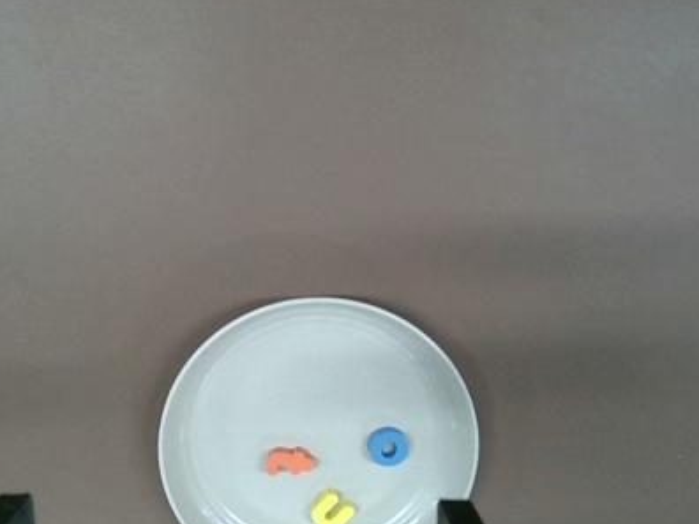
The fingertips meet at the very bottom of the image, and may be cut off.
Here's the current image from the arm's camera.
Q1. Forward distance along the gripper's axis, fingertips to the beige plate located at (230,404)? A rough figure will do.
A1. Roughly 11 in.

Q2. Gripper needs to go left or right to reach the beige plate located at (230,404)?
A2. Left.

